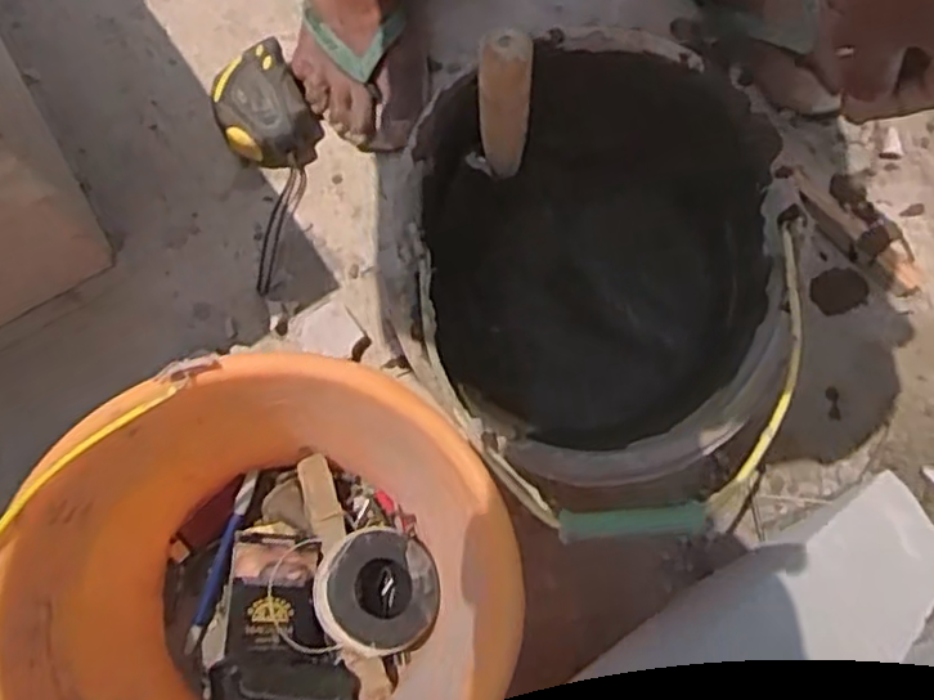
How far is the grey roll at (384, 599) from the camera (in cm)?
65.8
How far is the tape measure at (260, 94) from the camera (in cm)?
77.2
